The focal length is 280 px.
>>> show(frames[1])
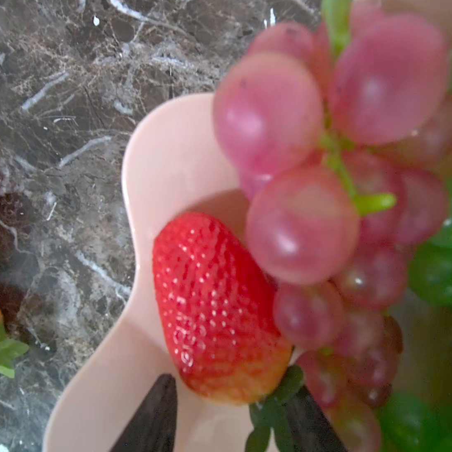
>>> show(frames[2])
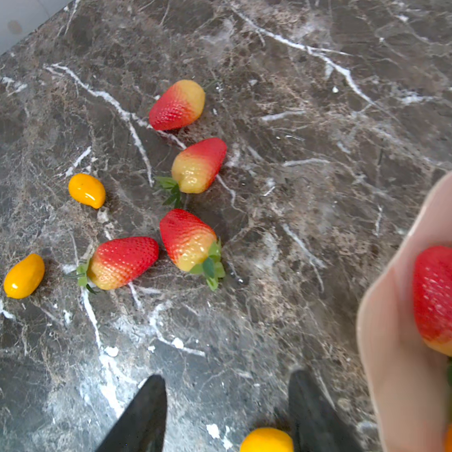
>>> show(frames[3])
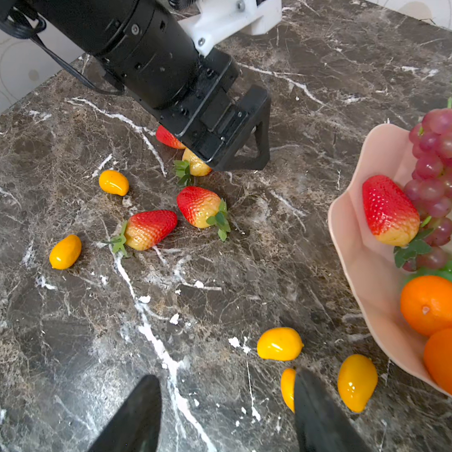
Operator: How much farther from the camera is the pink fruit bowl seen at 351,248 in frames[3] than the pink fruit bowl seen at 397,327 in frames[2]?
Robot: 6.2 centimetres
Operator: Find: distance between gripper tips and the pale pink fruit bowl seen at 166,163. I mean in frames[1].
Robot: 7.2 centimetres
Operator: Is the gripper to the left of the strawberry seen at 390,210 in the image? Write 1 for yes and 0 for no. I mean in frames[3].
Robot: 1
